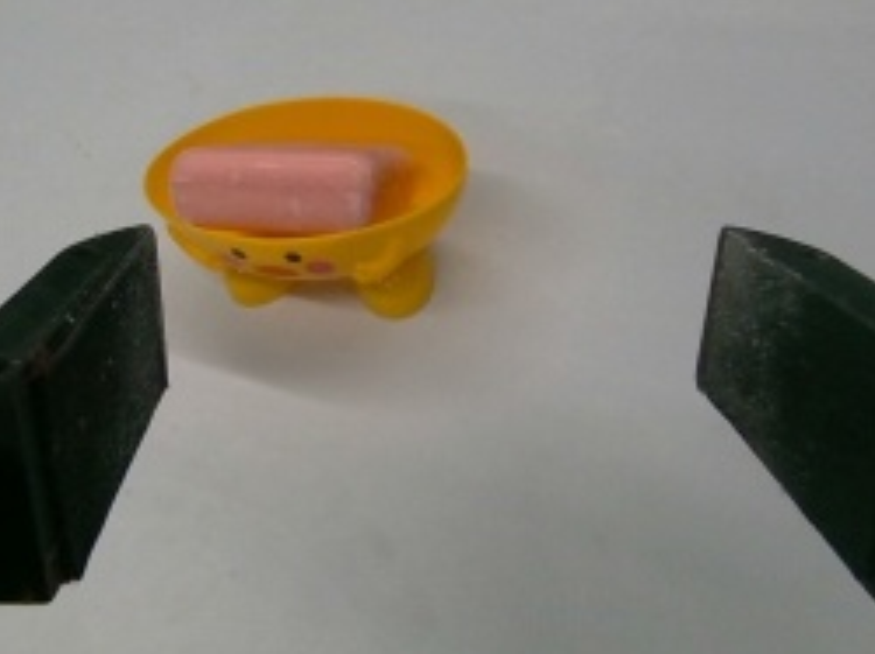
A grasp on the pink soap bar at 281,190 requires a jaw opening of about 2.9 cm.
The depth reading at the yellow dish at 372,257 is 25.5 cm.
